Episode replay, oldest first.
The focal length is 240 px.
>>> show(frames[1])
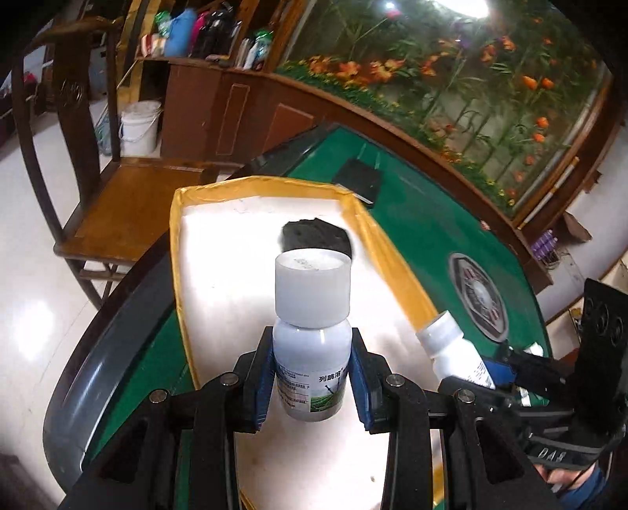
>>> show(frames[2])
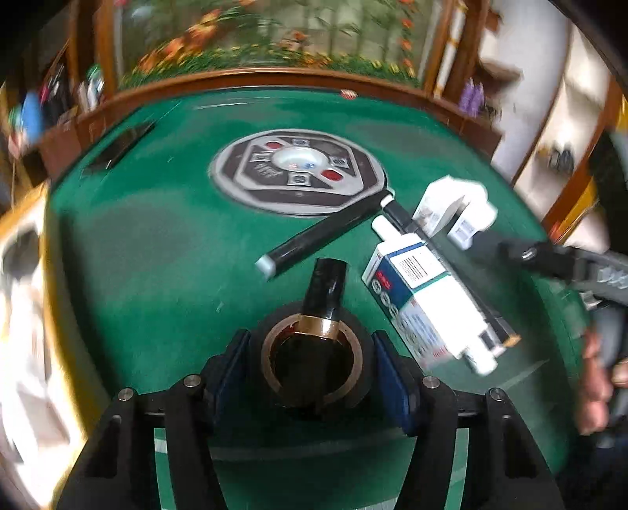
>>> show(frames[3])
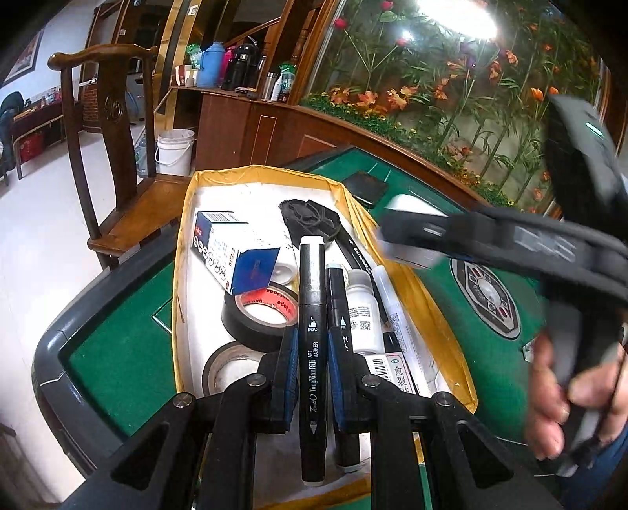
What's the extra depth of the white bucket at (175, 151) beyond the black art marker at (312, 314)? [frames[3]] 1289 mm
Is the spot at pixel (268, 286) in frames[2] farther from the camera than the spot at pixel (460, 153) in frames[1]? no
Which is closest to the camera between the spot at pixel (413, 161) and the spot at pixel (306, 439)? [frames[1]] the spot at pixel (306, 439)
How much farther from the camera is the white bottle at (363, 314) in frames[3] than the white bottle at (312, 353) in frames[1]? 89 mm
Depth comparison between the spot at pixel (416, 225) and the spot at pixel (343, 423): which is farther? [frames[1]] the spot at pixel (416, 225)
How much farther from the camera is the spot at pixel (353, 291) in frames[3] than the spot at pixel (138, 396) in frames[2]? 128 mm
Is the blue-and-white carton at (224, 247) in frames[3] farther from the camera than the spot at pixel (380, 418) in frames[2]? yes
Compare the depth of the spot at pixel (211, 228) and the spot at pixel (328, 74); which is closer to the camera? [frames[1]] the spot at pixel (211, 228)
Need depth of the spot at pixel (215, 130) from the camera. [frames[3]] 1296 mm
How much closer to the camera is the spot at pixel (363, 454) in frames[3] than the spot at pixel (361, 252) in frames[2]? 56 mm
